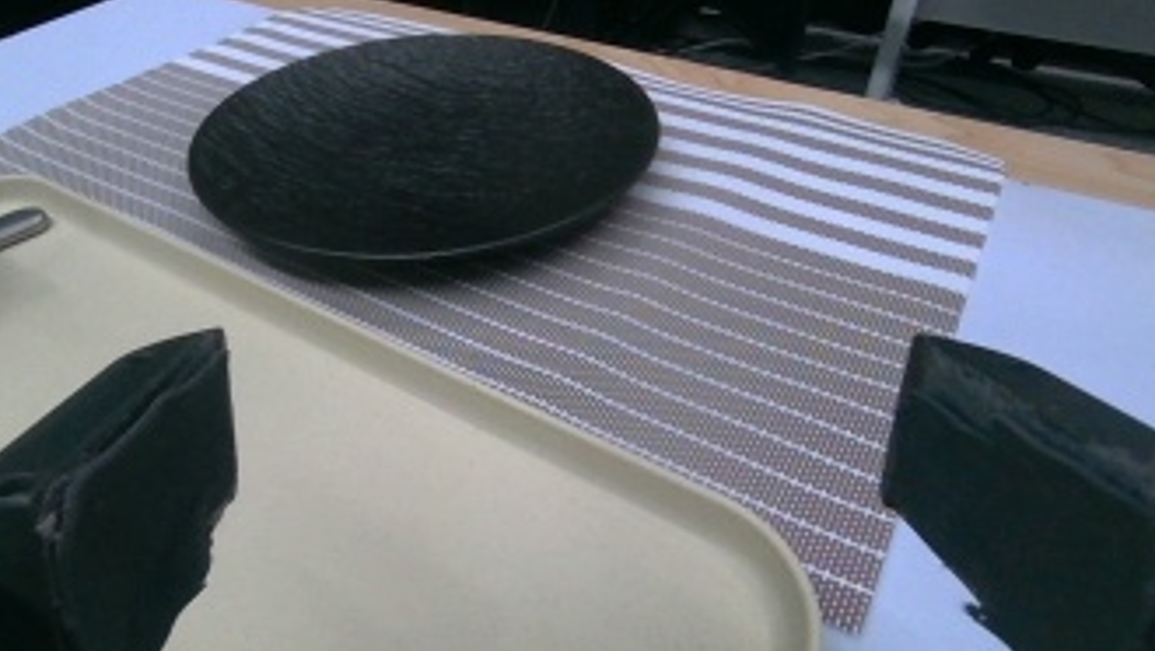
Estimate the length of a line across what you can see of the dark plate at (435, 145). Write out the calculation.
Actual span ≈ 20.0 cm
Edges: (189, 158), (654, 136)
Apparent span = √((654 − 189)² + (158 − 136)²) = 466 px
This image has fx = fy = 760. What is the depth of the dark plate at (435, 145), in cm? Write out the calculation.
Depth = focal length × actual span / apparent span = 760 × 20.0 / 466 = 32.6 cm
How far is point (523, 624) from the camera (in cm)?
18.6
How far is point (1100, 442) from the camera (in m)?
0.064
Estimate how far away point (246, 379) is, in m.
0.254
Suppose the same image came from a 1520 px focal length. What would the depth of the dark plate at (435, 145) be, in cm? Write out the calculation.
Depth = focal length × actual span / apparent span = 1520 × 20.0 / 466 = 65.2 cm
